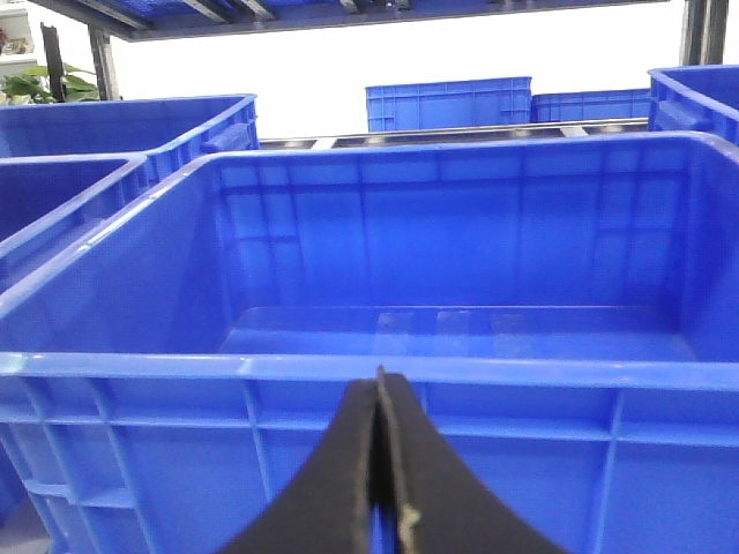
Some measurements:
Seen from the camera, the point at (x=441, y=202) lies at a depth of 50.1 centimeters.
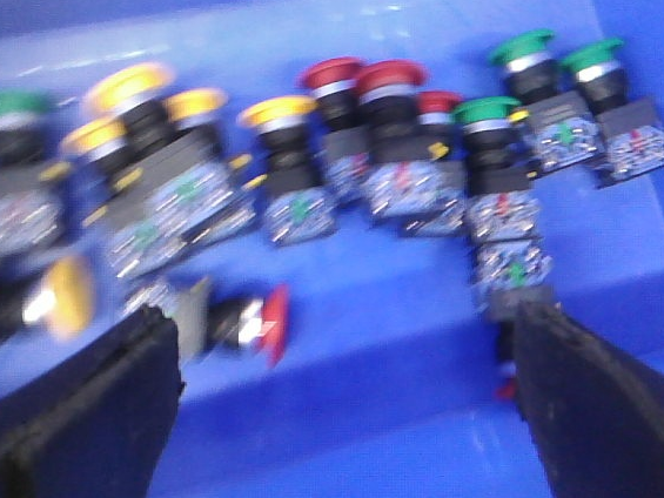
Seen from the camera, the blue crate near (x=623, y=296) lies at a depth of 32.7 centimeters.
